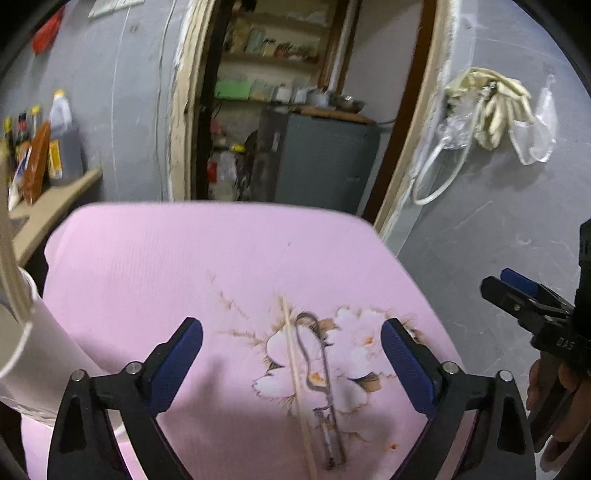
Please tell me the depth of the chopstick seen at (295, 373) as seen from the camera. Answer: 17.6 centimeters
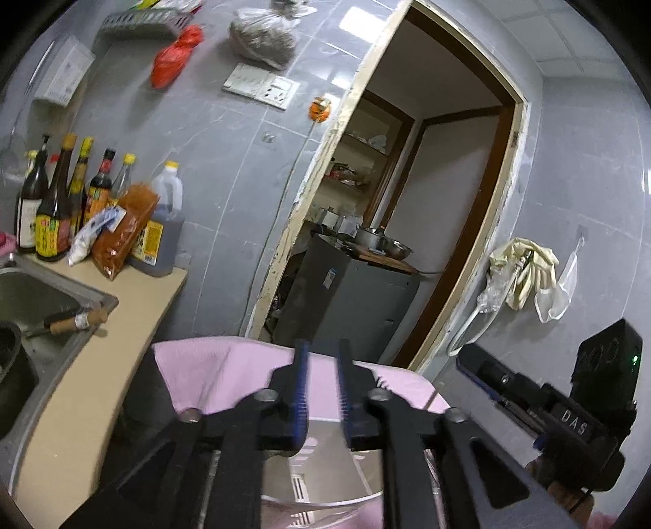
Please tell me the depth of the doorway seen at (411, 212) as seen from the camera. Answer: 159.5 centimeters
